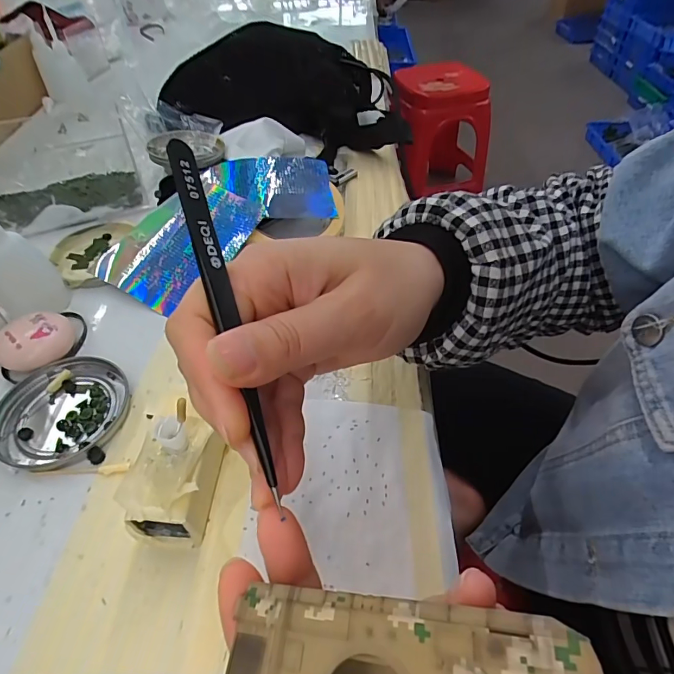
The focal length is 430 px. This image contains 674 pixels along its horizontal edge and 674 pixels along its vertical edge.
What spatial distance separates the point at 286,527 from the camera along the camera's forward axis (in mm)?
146

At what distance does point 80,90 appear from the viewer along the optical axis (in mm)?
599

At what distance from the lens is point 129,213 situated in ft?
1.424

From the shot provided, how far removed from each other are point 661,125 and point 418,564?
279.8 cm

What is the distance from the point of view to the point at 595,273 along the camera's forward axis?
0.971 feet

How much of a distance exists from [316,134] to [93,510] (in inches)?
18.56

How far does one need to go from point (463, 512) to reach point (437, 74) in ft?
5.457

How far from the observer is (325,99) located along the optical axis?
0.505 meters

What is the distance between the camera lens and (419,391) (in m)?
0.285

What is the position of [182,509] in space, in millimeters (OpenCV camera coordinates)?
(-73, 82, 206)

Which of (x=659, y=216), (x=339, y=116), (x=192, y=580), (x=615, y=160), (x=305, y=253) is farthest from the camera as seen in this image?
(x=615, y=160)

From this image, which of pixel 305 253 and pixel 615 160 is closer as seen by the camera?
pixel 305 253

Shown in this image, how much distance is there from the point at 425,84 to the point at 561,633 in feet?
5.957

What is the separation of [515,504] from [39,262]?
0.466 m

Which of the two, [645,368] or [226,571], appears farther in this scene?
[645,368]

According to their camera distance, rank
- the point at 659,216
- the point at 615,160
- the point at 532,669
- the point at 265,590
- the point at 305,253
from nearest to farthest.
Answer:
1. the point at 532,669
2. the point at 265,590
3. the point at 305,253
4. the point at 659,216
5. the point at 615,160

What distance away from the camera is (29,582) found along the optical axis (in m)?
0.217

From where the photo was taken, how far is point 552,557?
0.281 meters

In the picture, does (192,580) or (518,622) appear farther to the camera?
(192,580)

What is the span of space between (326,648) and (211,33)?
1.308 m

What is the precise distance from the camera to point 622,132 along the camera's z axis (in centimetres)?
231.3

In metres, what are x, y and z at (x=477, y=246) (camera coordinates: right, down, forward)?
(0.066, -0.043, 0.204)

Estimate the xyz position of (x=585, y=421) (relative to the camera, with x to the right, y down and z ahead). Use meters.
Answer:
(0.167, 0.056, 0.290)
